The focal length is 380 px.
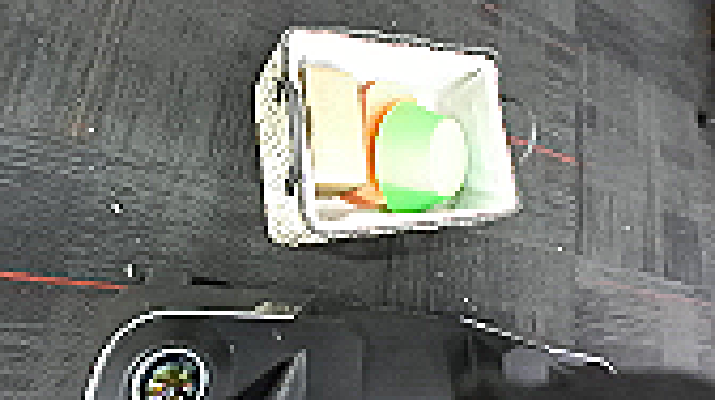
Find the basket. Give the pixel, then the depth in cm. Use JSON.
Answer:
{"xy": [278, 159], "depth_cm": 56.0}

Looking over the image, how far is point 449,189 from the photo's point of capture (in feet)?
2.141

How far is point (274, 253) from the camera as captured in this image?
638 mm

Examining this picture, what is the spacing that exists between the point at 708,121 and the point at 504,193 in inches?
47.12

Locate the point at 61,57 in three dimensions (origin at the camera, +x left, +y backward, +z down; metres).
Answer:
(0.417, -0.543, -0.220)

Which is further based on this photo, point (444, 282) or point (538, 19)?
point (538, 19)

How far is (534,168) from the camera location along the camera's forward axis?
94.0 centimetres

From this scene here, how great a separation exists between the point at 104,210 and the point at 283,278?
281 millimetres

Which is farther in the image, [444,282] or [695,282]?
[695,282]

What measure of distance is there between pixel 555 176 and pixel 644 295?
1.459ft

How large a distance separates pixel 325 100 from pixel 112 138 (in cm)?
31.8

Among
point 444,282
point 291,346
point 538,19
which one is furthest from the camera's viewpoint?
point 538,19

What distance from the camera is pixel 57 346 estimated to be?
0.497 meters

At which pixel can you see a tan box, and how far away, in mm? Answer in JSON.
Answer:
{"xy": [334, 129], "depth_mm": 541}

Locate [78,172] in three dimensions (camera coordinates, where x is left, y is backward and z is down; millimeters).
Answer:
(384, -533, -54)

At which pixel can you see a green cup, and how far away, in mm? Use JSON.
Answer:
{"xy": [423, 159], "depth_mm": 607}

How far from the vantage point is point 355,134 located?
0.557m

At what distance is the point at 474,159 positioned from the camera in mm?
705

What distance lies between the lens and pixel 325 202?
2.183 ft

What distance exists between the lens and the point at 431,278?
0.767m
